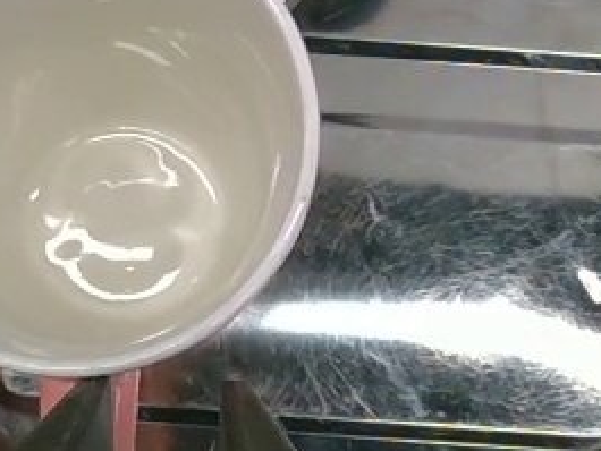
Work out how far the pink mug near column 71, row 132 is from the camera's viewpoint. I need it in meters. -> Around 0.181 meters
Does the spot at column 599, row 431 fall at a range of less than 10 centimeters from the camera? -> No
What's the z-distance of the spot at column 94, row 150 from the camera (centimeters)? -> Around 18.4 centimeters
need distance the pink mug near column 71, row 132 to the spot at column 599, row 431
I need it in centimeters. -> Around 16.4 centimeters
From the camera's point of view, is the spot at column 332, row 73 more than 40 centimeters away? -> No
